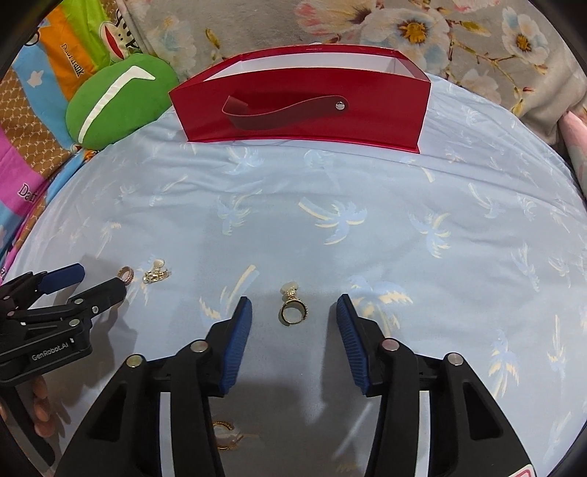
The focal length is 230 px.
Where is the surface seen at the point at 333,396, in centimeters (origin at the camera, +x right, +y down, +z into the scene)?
(1.9, 7.5, 9.5)

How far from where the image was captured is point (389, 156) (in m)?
0.214

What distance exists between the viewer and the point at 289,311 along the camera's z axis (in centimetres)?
12.6

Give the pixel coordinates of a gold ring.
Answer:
(292, 310)

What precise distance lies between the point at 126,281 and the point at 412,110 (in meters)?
0.318

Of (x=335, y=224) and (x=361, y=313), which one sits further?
(x=335, y=224)

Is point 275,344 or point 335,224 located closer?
point 275,344

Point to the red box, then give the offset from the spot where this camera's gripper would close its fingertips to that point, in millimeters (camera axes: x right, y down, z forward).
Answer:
(301,109), offset (6, -180, 79)

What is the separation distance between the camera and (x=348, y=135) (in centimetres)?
23.9

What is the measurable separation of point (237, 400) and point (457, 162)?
31.0 centimetres

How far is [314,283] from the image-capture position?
0.446 feet

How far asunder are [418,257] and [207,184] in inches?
7.80

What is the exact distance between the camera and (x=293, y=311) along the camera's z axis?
126 millimetres

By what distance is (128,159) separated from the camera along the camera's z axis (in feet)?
1.004

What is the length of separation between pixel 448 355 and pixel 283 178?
0.183m

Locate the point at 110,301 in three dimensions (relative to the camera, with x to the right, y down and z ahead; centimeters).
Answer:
(-13.2, 3.9, 11.9)

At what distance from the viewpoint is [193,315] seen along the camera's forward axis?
0.421 feet

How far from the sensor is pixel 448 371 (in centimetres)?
5.6

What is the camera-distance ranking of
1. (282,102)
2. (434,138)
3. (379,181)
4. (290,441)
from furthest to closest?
(434,138)
(282,102)
(379,181)
(290,441)
